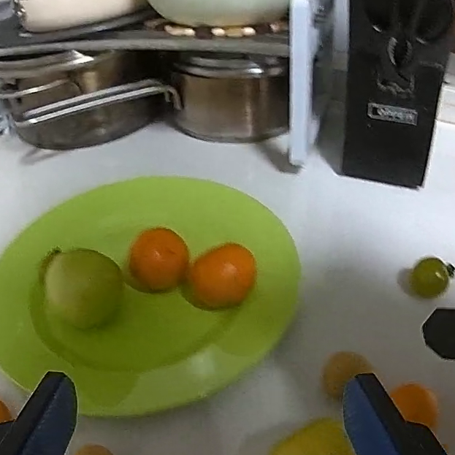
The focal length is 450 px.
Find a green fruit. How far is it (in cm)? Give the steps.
Position in the image: (82, 282)
Edges: (80, 249), (88, 328)
Apparent size = √((88 - 80)² + (328 - 249)²) = 79 px
Real size ≈ 4.8 cm
Distance = focal length · real size / apparent size = 450 · 4.8 / 79 = 27.3 cm
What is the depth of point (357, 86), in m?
0.350
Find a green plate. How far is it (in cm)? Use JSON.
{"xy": [163, 354], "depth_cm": 26.3}
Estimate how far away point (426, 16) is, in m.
0.266
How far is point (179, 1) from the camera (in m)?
0.330
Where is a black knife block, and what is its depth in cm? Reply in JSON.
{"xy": [403, 14], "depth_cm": 27.4}
